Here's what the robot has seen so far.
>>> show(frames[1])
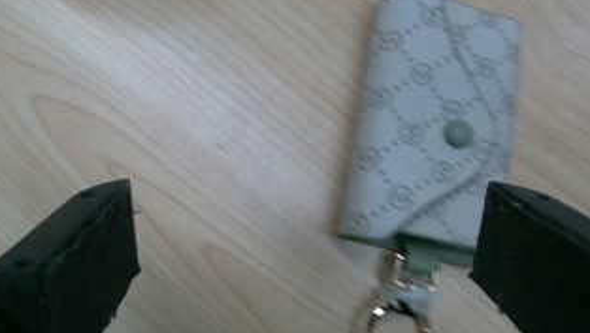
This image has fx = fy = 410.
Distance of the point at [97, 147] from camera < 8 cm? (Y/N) N
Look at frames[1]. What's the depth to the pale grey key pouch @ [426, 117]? around 15.4 cm
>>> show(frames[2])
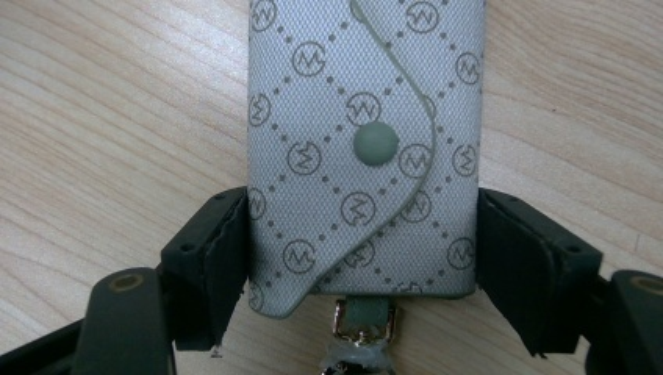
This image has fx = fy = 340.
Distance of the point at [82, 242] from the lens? around 11.1 cm
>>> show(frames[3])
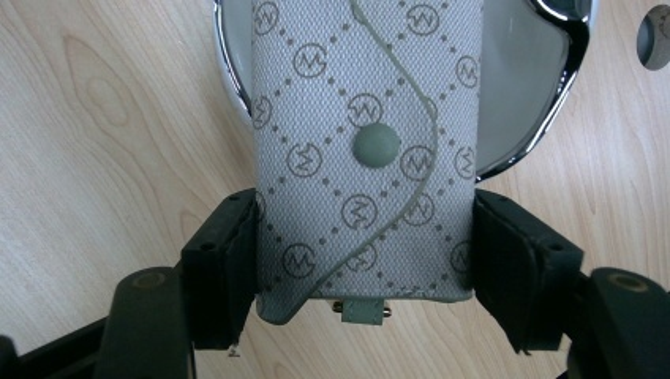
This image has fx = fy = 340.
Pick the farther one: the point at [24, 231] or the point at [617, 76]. the point at [617, 76]
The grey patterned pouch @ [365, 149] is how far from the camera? around 8.1 cm
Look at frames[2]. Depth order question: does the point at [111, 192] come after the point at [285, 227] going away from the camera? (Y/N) Y
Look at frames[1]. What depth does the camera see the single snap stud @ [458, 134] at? around 15.2 cm
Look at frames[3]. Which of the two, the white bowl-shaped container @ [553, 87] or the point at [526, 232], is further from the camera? the white bowl-shaped container @ [553, 87]
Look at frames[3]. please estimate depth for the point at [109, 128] around 17.0 cm
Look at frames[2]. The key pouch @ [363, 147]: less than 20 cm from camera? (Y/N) Y
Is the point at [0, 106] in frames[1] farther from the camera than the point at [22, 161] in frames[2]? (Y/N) Y
